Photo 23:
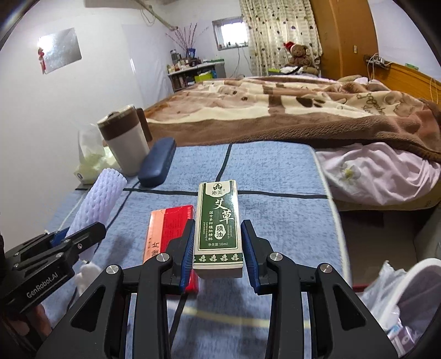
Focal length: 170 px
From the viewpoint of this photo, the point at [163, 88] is 194.0cm away.
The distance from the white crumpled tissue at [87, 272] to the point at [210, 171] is 23.9cm.
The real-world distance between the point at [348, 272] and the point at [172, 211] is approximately 21.8cm.
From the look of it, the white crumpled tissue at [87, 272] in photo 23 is 14.0cm from the camera.
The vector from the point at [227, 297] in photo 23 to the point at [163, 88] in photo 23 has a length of 237.2cm.
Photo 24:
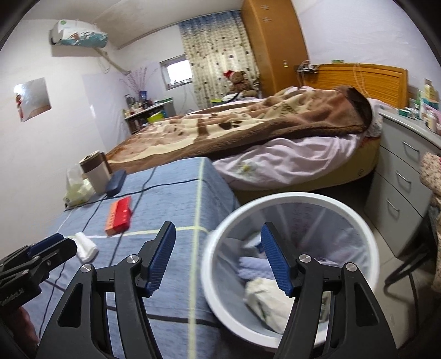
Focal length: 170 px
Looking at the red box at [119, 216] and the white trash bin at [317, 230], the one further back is the red box.
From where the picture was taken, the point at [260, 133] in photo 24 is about 59.3cm away.
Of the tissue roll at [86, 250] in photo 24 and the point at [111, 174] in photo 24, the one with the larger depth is the point at [111, 174] in photo 24.
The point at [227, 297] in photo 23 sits 12.9cm from the camera.
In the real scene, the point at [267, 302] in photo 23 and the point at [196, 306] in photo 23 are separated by 6.5cm, point to point.
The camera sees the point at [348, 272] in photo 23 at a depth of 11.4cm.
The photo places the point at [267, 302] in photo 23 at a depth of 11.8cm.
